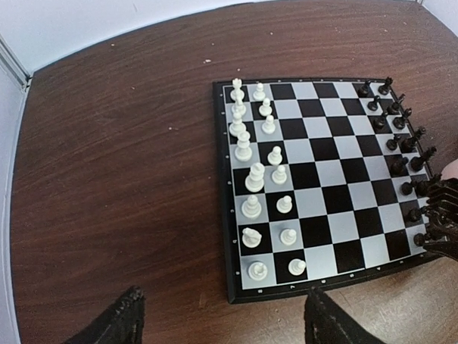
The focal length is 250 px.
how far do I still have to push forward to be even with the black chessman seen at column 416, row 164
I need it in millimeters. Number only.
178
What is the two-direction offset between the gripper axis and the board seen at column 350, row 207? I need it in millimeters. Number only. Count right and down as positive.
136, 54
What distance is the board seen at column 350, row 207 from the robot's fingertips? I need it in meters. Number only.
0.209
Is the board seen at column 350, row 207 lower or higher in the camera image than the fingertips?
higher
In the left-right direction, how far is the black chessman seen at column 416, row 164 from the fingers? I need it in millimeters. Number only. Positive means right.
243
